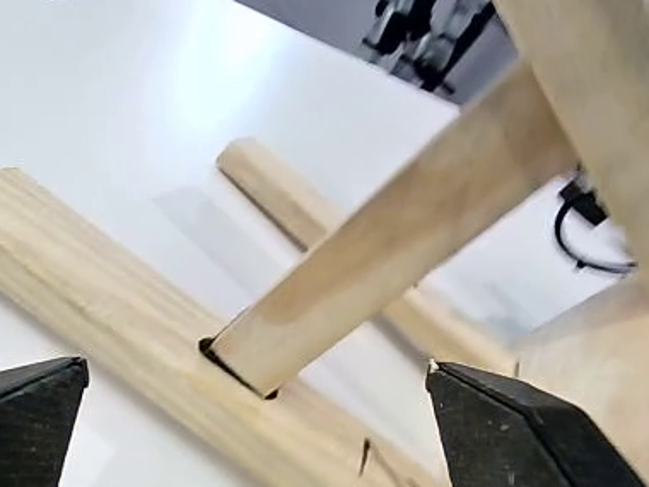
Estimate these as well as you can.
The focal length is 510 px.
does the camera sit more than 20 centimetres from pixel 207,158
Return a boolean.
True

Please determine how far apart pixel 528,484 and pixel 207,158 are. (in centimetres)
30.2 centimetres.

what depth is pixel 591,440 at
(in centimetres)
6.6 centimetres.

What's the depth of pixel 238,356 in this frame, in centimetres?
17.2 centimetres.

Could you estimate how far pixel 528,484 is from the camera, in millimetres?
65 millimetres.

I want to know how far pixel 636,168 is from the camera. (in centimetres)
12.6 centimetres.

